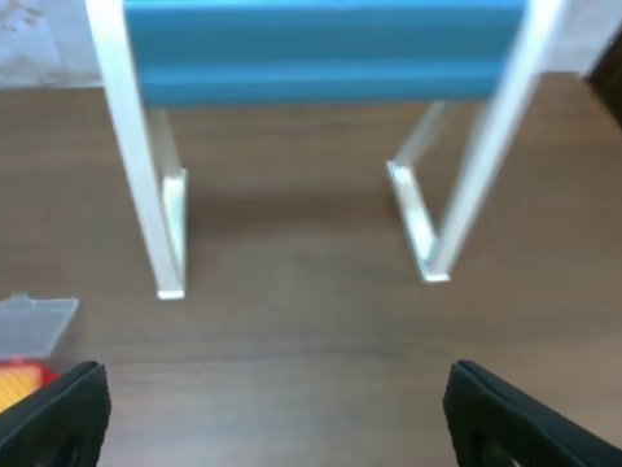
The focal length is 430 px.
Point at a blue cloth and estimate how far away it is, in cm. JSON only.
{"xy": [228, 52], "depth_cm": 27.7}
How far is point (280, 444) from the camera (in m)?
0.377
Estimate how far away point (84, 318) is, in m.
0.429
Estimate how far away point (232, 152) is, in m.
0.552
